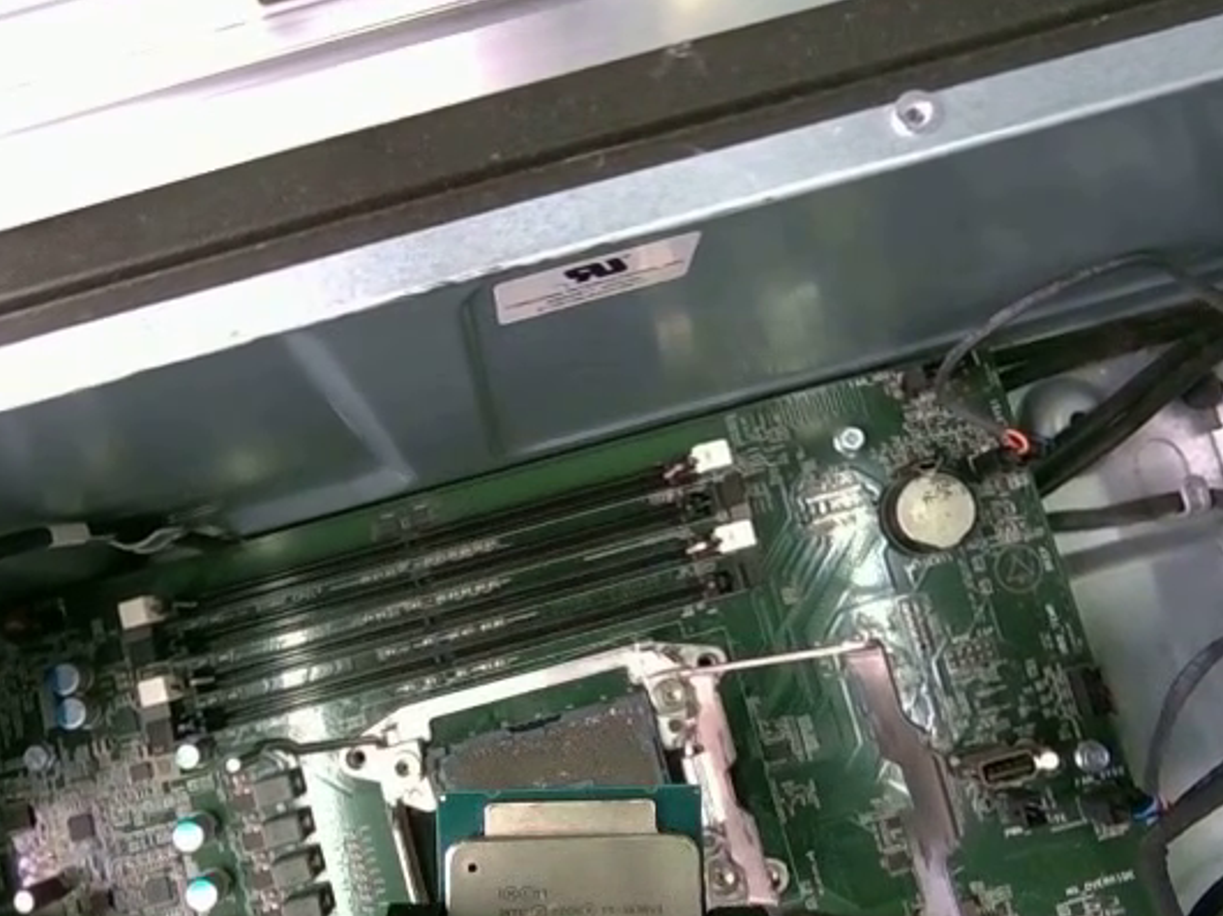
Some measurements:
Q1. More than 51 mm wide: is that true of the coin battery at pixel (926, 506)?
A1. no

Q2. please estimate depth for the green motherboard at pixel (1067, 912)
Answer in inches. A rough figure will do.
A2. about 9 in

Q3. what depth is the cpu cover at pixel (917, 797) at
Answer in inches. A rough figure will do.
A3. about 9 in

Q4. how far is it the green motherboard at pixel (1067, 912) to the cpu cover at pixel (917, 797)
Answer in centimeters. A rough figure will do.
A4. about 5 cm

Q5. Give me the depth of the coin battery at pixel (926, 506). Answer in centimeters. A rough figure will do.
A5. about 23 cm

